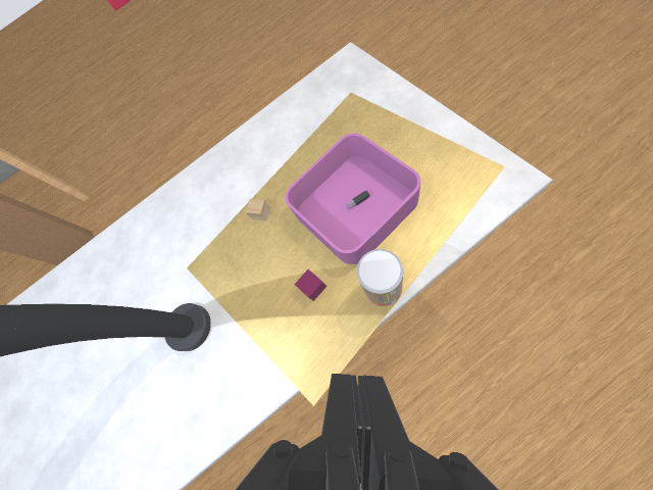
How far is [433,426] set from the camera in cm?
109.3

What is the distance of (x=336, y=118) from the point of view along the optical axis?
0.698m

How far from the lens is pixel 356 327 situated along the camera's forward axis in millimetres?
524

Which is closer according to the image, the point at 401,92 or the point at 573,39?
the point at 401,92

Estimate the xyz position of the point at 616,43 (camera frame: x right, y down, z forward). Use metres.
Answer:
(1.430, -0.993, 1.472)

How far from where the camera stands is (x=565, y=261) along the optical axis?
3.888 feet

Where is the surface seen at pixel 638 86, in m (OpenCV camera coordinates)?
(1.431, -0.728, 1.372)

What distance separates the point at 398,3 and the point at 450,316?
77.42 inches

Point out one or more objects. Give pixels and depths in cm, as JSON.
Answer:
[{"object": "bin", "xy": [346, 182], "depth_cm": 62.8}, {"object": "can", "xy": [381, 277], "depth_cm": 42.2}, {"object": "plug", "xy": [358, 199], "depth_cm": 59.3}, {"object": "block", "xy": [310, 285], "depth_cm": 53.0}]

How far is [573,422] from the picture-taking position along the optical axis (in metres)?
1.010

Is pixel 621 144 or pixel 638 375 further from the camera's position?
pixel 621 144

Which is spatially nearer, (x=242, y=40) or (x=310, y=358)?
(x=310, y=358)

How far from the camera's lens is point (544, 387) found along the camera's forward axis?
1.061 meters

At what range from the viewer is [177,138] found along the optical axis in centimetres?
192.8

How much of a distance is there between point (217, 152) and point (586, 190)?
1.463 metres

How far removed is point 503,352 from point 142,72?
2.909 m

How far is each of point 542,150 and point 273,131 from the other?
1.292m

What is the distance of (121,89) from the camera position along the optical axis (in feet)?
7.376
